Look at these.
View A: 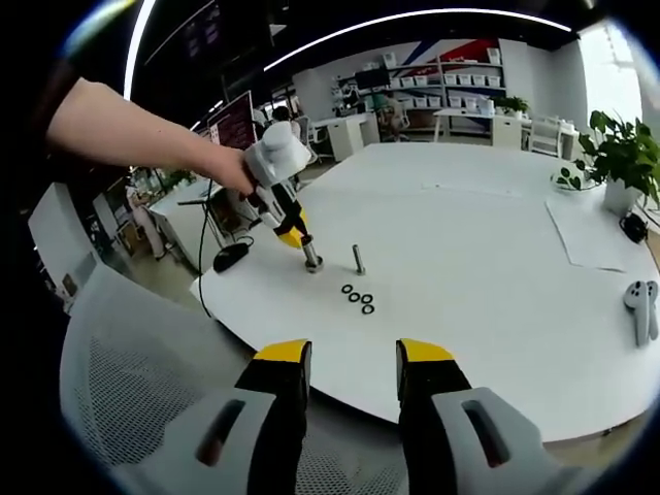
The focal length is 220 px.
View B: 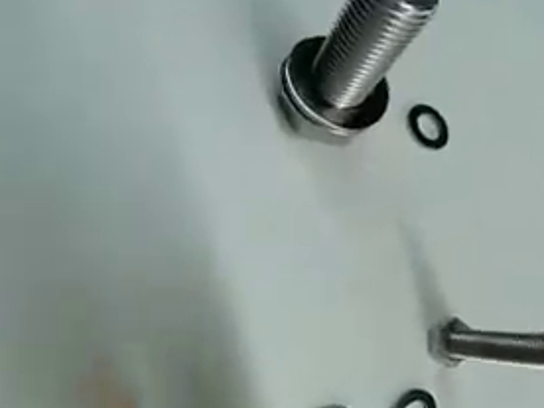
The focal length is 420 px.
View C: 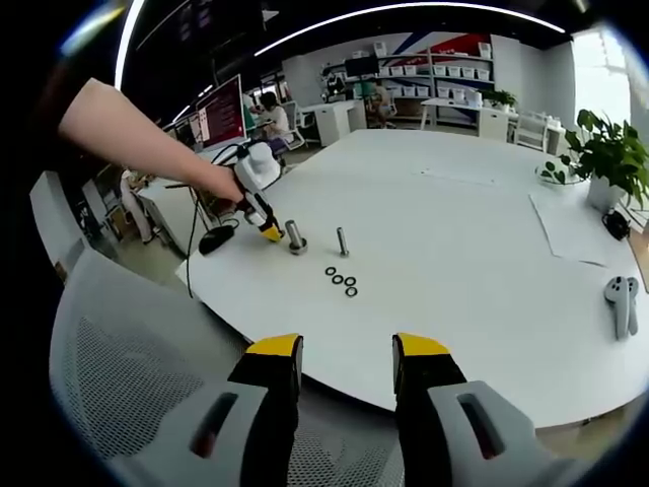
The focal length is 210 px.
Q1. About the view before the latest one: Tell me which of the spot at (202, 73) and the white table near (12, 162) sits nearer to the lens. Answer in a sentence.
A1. Comparing the spot at (202, 73) and the white table near (12, 162), the smaller distance from the camera belongs to the white table near (12, 162).

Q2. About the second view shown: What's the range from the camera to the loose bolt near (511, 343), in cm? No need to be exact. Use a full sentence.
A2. The distance between the camera and the loose bolt near (511, 343) comes out to 10 cm.

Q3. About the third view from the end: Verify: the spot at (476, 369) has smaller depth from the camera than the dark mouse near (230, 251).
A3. yep

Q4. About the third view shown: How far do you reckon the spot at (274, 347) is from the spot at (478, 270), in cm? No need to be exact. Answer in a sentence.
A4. distance from the spot at (274, 347) to the spot at (478, 270) is roughly 33 cm

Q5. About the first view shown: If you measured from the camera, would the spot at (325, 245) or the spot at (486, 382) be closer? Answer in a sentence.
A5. In the depth comparison of the spot at (325, 245) and the spot at (486, 382), the closer one is the spot at (486, 382).

